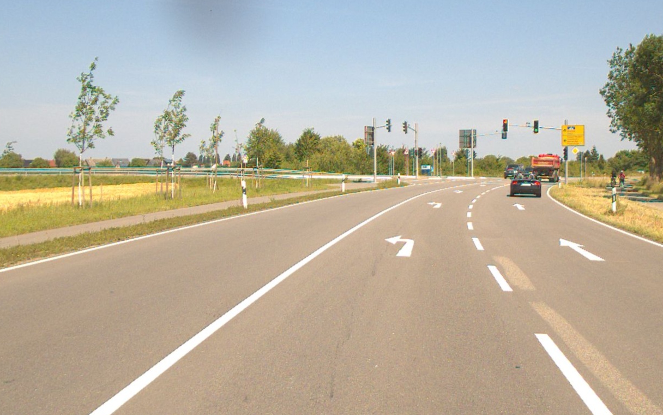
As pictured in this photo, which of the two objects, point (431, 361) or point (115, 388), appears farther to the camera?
point (431, 361)

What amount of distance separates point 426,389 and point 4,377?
2.99 meters

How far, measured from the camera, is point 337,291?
1106 cm

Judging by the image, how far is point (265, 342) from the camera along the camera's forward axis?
7867 millimetres

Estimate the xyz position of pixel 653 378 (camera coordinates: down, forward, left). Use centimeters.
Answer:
(122, 657, -241)

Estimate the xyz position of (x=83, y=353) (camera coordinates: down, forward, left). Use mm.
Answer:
(1123, 7286, 2005)

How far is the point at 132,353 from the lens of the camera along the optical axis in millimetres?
7310

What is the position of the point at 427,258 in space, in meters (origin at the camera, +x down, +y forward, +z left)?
(0.84, 15.29, -1.68)

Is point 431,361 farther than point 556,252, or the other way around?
point 556,252

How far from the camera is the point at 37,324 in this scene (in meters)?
8.54

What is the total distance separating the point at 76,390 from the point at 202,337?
204 centimetres

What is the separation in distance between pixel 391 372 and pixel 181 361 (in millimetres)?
1662

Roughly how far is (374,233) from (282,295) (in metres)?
10.4

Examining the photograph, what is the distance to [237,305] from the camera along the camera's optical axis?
32.1 ft

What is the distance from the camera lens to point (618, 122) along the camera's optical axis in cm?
7550

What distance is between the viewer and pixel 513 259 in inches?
598

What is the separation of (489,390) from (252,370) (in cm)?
178

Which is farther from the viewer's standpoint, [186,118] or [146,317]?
[186,118]

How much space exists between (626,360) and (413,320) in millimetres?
2431

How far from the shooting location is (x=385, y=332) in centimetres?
832

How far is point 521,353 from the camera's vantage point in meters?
7.45

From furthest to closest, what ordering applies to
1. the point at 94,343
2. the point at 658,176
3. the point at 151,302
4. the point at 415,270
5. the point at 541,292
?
the point at 658,176 → the point at 415,270 → the point at 541,292 → the point at 151,302 → the point at 94,343

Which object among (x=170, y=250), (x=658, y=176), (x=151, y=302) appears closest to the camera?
(x=151, y=302)
